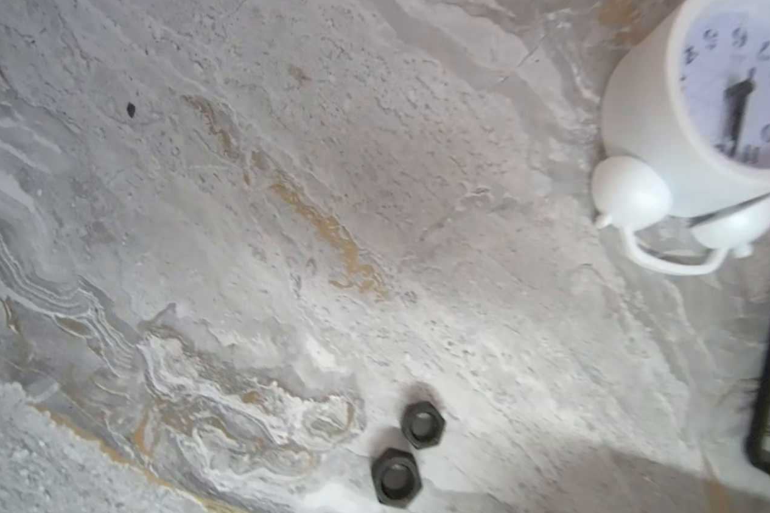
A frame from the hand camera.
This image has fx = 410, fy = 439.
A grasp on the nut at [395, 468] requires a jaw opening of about 0.020 m.
